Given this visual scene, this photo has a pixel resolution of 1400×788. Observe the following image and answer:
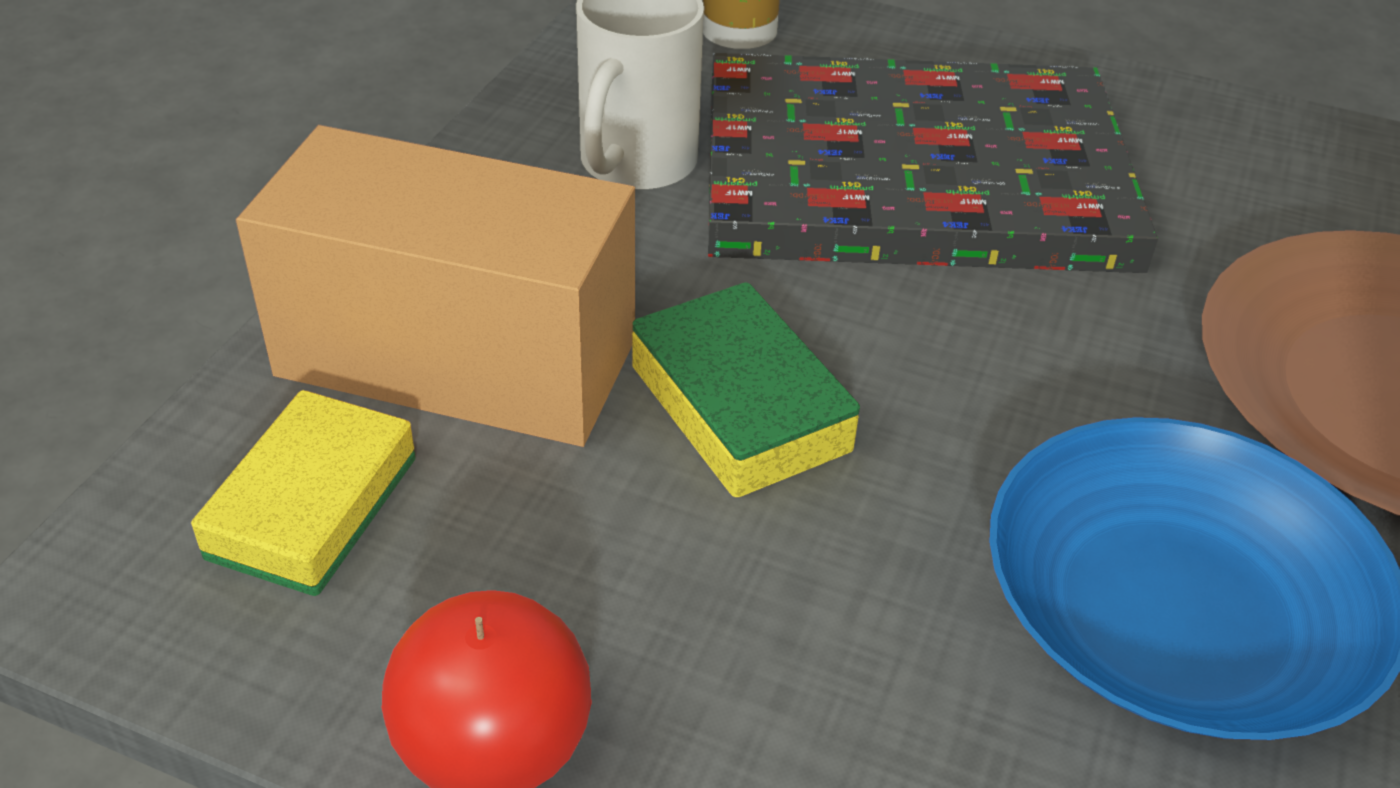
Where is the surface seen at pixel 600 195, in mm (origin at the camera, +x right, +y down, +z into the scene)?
(-47, -94, 671)

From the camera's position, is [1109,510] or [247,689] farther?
[1109,510]

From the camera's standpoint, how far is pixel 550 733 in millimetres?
514

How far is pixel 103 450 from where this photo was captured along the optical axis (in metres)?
1.608

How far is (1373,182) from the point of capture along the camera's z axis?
0.875 m

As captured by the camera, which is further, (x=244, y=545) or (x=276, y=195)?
(x=276, y=195)

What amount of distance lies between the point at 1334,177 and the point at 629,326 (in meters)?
0.465

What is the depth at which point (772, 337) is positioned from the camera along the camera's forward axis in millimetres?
704

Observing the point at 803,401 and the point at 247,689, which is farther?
the point at 803,401

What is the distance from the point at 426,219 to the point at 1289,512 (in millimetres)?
416

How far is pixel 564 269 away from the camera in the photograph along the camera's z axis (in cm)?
63.0

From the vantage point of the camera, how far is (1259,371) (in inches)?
28.78

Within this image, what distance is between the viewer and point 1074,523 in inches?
25.67

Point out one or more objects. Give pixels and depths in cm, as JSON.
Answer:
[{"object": "box", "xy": [445, 281], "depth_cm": 63.9}]

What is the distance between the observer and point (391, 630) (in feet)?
1.991

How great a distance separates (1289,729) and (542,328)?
0.351 meters

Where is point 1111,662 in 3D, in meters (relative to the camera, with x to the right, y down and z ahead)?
(0.175, 0.114, 0.602)
